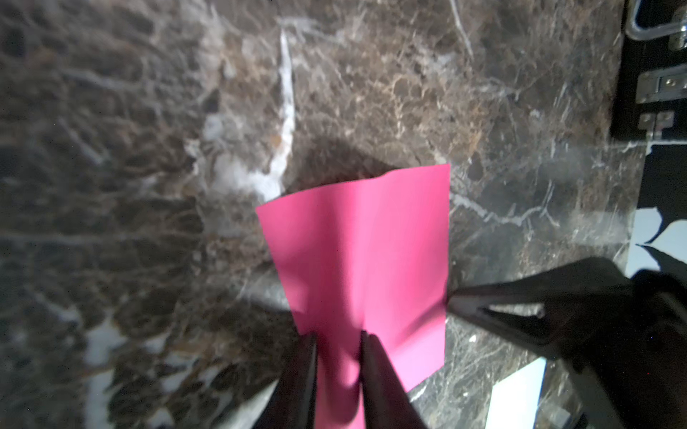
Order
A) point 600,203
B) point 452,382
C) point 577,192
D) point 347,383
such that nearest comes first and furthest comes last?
point 347,383 < point 452,382 < point 577,192 < point 600,203

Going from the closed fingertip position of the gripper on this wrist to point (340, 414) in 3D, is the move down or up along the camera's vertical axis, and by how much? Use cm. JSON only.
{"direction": "down", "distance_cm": 2.4}

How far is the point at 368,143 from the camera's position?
0.098 meters

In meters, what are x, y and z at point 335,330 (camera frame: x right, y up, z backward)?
(-0.001, -0.043, -0.091)

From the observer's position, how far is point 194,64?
6.5 centimetres

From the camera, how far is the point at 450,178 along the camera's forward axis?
0.428 ft

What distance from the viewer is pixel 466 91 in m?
0.128

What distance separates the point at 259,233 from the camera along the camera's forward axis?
80 mm

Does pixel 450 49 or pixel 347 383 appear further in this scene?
pixel 450 49

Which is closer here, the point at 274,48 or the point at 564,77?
the point at 274,48

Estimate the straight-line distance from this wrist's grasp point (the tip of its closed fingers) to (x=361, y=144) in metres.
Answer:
0.075

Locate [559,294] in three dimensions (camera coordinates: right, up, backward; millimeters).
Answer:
(104, -38, -112)

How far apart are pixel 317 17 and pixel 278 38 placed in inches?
0.66

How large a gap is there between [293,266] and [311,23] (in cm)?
7.7

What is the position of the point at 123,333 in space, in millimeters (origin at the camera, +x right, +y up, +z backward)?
(-57, -31, -64)

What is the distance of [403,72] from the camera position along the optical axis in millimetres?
103

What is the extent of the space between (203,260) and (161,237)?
0.012 m

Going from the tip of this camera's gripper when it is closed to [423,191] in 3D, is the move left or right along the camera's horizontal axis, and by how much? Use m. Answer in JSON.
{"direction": "right", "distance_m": 0.042}

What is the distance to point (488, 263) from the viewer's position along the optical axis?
0.166 metres

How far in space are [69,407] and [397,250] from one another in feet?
0.370

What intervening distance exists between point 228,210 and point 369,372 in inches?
2.50

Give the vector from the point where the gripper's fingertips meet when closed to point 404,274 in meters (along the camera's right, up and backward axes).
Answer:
(0.033, 0.020, -0.023)

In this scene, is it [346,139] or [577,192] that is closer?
[346,139]

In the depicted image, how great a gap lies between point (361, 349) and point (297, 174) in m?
0.066

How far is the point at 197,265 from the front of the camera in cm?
7.1

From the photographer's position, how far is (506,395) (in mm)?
214

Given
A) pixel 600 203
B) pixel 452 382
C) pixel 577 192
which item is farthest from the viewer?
pixel 600 203
